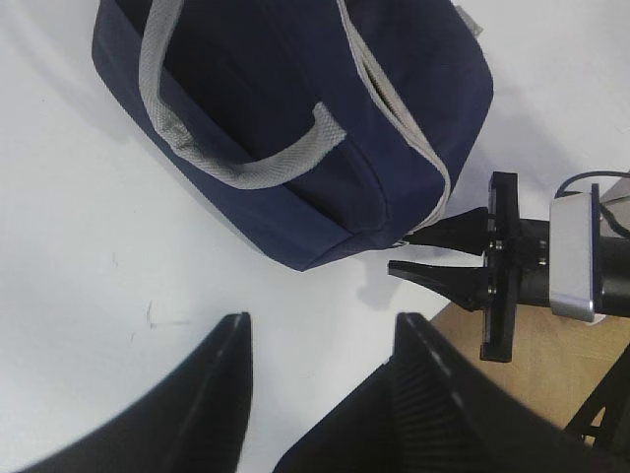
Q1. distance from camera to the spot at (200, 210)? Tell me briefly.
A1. 41.1 centimeters or so.

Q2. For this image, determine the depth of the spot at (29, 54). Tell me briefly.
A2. Estimated at 39.3 centimeters.

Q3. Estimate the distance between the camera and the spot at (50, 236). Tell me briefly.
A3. Close to 37.5 centimeters.

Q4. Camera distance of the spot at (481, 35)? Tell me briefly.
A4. 53.1 centimeters from the camera.

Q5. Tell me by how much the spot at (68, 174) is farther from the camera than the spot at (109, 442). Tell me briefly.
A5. About 32.0 centimeters further away.

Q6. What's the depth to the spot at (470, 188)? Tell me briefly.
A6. Looks like 49.4 centimeters.

